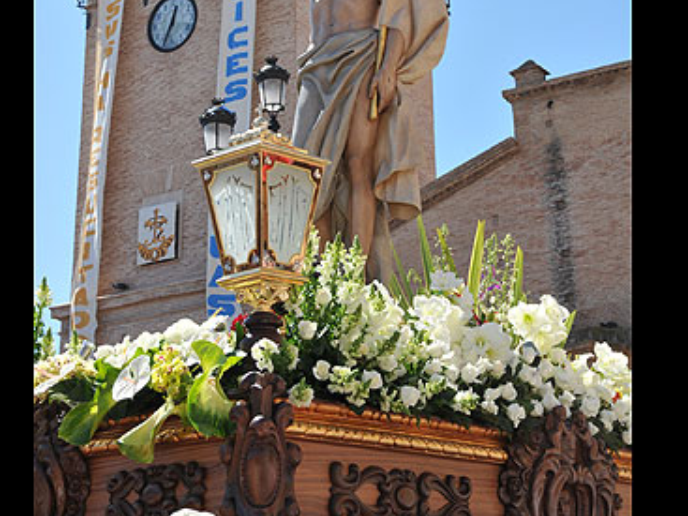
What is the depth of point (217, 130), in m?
8.727
